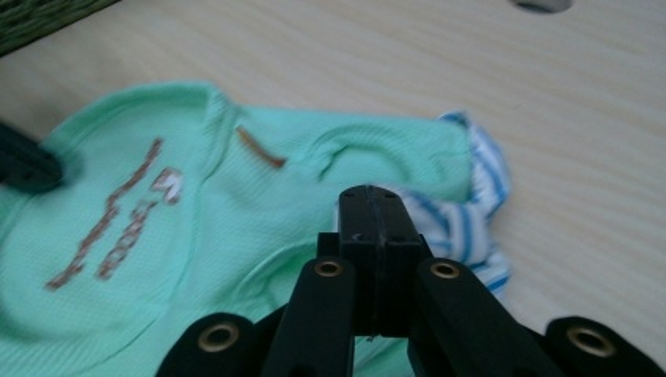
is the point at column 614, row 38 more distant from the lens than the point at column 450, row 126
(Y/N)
Y
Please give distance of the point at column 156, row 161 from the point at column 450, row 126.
roughly 17.1 centimetres
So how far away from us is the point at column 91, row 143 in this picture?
roughly 21.5 centimetres
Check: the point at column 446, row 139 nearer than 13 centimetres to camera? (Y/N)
N
